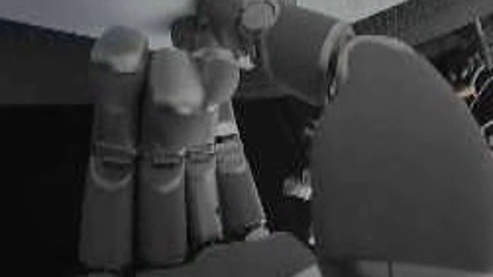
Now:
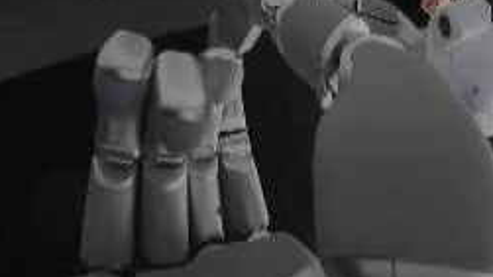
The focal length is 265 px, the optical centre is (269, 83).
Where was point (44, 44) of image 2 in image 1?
[38, 85]
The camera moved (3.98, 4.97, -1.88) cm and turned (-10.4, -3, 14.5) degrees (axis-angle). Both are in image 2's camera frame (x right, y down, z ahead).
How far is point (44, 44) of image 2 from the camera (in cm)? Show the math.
Match in image 1: (38, 85)
Lens distortion: too large to triangulate
Depth by eye ~ 21.2 cm
